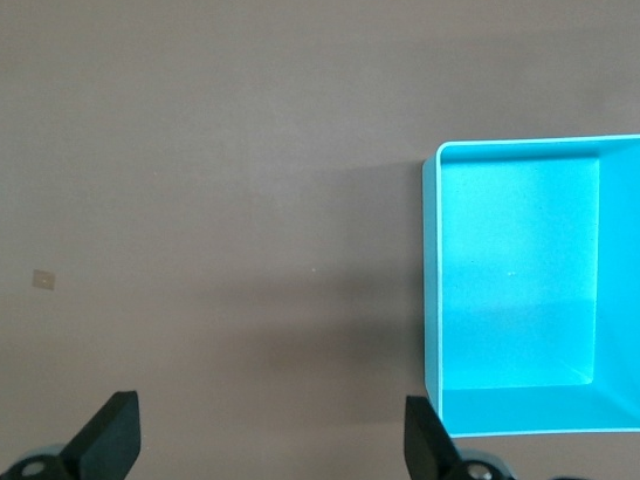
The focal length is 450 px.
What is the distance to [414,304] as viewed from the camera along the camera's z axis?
590 millimetres

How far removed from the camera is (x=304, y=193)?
1.885 ft

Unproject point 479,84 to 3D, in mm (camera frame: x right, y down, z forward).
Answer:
(197, -192, 566)

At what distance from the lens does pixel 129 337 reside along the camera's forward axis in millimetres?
588

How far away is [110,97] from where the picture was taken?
1.835 ft

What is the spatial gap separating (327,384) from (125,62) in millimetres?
485

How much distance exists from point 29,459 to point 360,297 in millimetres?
498

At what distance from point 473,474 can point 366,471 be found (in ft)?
1.867

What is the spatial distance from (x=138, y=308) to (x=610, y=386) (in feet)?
1.979

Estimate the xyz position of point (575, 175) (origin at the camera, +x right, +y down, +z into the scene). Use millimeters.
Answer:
(320, -82, 576)

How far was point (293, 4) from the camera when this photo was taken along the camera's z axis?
55.3cm

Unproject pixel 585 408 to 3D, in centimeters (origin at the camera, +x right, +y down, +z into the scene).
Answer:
(31.3, 19.8, 53.9)

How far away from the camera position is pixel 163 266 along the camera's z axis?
580mm

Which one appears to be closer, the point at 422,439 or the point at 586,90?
the point at 422,439

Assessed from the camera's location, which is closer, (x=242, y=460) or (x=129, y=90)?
(x=129, y=90)

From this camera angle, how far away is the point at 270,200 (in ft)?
1.885

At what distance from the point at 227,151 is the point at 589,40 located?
1.532 feet

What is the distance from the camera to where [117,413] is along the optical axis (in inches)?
5.16

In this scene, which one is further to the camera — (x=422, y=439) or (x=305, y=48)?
(x=305, y=48)

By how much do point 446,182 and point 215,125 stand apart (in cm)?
29.8

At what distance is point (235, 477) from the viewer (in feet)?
1.995
